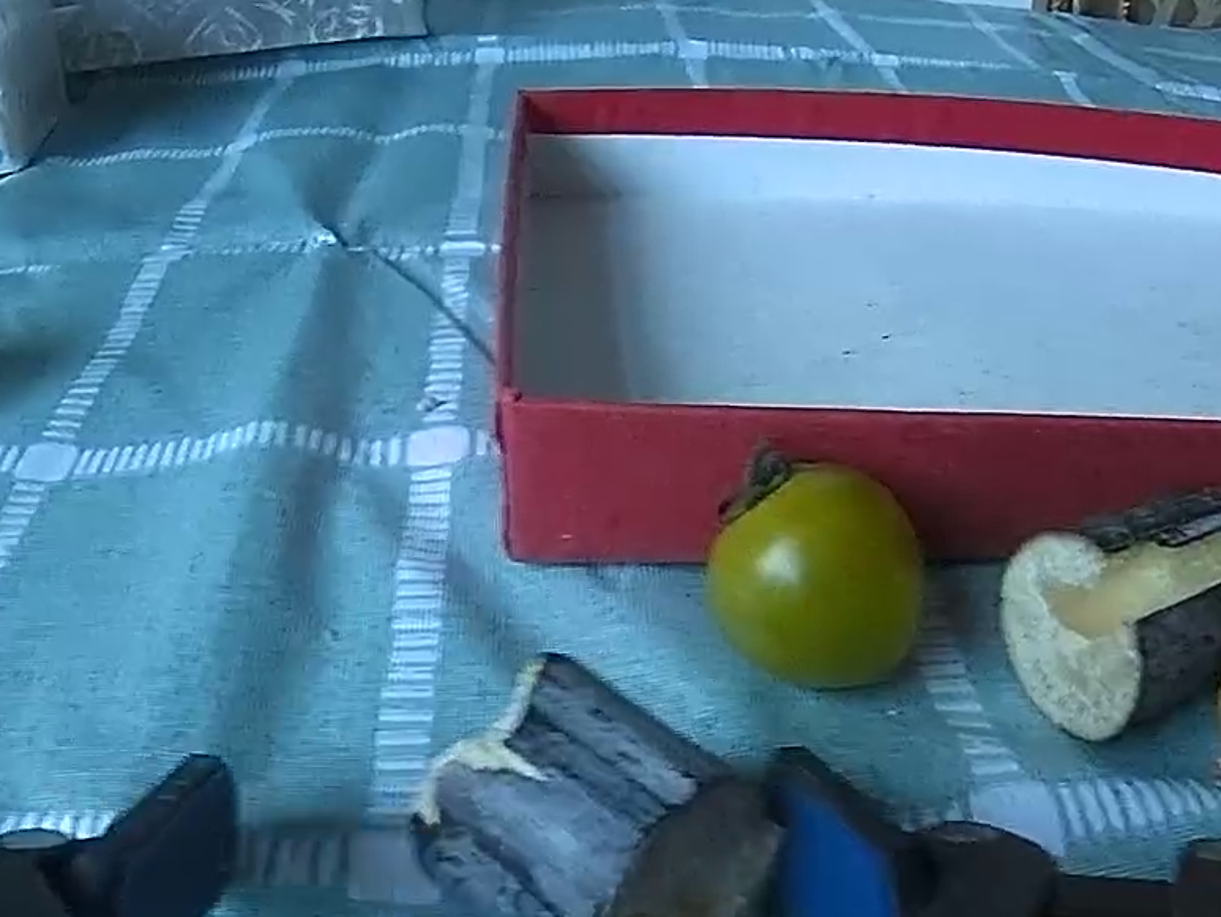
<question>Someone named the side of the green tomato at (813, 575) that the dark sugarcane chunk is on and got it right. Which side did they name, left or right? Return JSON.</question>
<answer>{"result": "left"}</answer>
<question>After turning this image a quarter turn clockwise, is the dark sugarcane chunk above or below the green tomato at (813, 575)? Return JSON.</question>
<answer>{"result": "above"}</answer>
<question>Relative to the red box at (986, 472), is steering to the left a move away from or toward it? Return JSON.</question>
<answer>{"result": "away from"}</answer>
